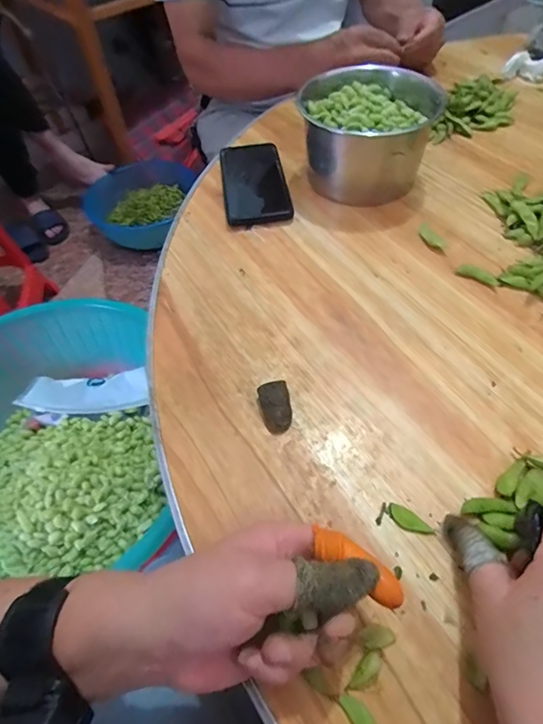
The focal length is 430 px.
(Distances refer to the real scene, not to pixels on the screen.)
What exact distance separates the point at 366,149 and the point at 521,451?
337mm

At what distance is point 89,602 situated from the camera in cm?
22.4

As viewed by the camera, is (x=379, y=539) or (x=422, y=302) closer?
(x=379, y=539)

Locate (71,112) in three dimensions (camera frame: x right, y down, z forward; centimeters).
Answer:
(-90.8, -113.6, 194.2)

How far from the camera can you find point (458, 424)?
1.094ft

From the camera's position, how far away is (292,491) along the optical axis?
0.310 metres

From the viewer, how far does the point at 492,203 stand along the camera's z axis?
484 mm

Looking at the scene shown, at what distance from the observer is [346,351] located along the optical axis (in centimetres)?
37.9

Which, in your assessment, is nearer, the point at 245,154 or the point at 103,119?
the point at 245,154

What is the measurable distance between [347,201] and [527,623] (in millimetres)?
453

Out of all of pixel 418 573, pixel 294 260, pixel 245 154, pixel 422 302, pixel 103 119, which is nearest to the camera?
pixel 418 573

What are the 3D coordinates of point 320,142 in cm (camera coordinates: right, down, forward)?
(5.5, -24.7, 48.0)

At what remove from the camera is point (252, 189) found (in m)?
1.056

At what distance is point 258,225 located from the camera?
482 millimetres

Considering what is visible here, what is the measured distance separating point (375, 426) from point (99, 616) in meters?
0.221

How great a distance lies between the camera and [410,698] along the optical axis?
239 millimetres

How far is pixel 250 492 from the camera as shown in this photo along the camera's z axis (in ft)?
1.021

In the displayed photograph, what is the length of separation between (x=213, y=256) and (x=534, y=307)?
1.049 ft

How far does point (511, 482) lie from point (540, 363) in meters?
0.122

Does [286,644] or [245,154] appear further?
[245,154]

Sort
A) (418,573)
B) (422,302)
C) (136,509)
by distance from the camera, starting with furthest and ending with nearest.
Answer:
(136,509) > (422,302) > (418,573)

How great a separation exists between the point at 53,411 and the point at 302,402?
1.471 feet

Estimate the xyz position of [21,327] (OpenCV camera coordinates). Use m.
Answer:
(-0.366, -0.050, 0.624)
